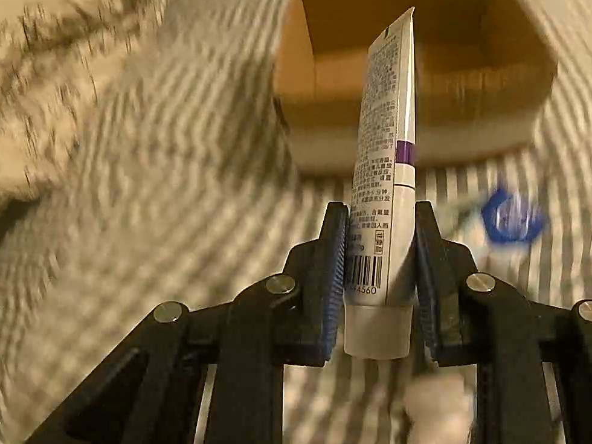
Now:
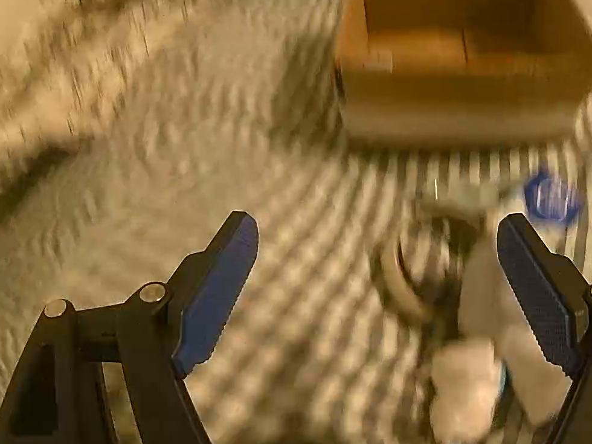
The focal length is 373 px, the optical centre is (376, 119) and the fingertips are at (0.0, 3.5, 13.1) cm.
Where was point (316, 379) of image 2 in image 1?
[290, 425]
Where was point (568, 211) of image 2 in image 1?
[530, 227]
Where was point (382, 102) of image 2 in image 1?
[329, 130]
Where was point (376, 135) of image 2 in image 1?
[324, 166]
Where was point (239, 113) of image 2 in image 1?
[188, 150]
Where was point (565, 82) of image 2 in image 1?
[518, 92]
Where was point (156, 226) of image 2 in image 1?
[116, 277]
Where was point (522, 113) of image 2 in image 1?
[476, 128]
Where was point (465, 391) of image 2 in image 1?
[438, 420]
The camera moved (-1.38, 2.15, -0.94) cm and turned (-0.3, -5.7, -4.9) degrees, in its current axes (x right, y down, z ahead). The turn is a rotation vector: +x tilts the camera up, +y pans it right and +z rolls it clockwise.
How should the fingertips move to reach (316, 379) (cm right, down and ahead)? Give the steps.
Same point in image 1: (290, 425)
Lens distortion: too large to triangulate
Estimated depth ≈ 16.4 cm
Right of the camera ≈ -3.2 cm
Down from the camera ≈ 14.0 cm
Offset = (right, down, depth) − fingertips = (-3.2, 14.0, 16.4) − (0.0, 3.5, 13.1) = (-3.2, 10.5, 3.3) cm
Would the fingertips close on that exact spot? no
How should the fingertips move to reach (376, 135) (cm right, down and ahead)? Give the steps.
Same point in image 1: (324, 166)
Lens distortion: small
With the camera's turn undone = (324, 166) rotated by (0.3, 5.7, 4.9) degrees = (358, 161)
Shift in y = 161 − 135 = 26 px
Pixels from centre = 161 − 119 = 42 px
Depth = (focal length × move down − pixels from centre × move ahead) ÷ shift = (373 × 2.15 − 42 × (-0.94)) ÷ 26 = (801.95 − (-39.48)) ÷ 26 = 841.43 ÷ 26 = 32.4 cm
Right of the camera = (x − centre x) × depth ÷ focal length = (376 − 376) × 32.4 ÷ 373 = 0.0 cm
Down from the camera = (y − centre y) × depth ÷ focal length = (135 − 119) × 32.4 ÷ 373 = 1.4 cm
Offset = (right, down, depth) − fingertips = (0.0, 1.4, 32.4) − (0.0, 3.5, 13.1) = (0.0, -2.1, 19.3) cm
Would the fingertips close on that exact spot? no
